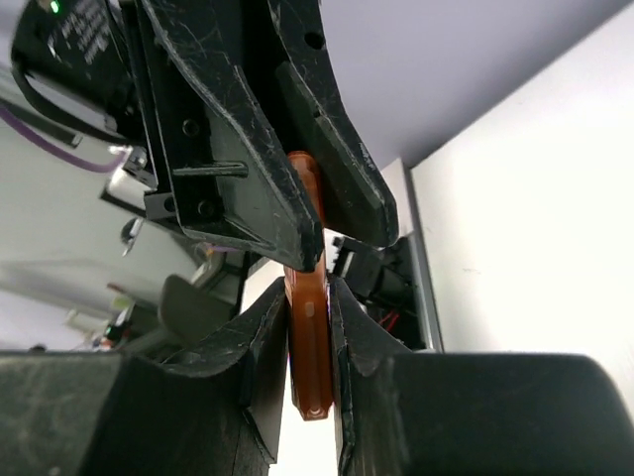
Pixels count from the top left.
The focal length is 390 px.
distance from camera to the spot at pixel (215, 258)? Measure in m. Answer: 2.802m.
What is the distance between the camera and the spot at pixel (293, 318)? Measure in m. Answer: 0.118m.
Guess how far the orange marker near (310, 347) is from the lens. Measure in m. Answer: 0.118m.
